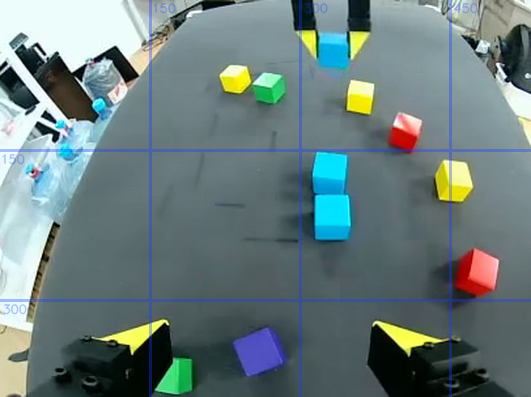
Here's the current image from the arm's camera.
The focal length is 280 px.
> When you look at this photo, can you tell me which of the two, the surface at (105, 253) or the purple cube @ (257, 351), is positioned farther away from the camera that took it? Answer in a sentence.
The surface at (105, 253) lies farther out.
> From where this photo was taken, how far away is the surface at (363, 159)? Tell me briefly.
285 millimeters.
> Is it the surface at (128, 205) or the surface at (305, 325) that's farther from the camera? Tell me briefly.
Probably the surface at (128, 205).
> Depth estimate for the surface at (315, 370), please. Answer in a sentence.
That's 188 millimeters.
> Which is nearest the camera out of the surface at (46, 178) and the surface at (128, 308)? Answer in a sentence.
The surface at (128, 308) is the nearer one.
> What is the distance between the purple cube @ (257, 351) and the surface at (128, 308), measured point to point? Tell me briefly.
~150 millimeters
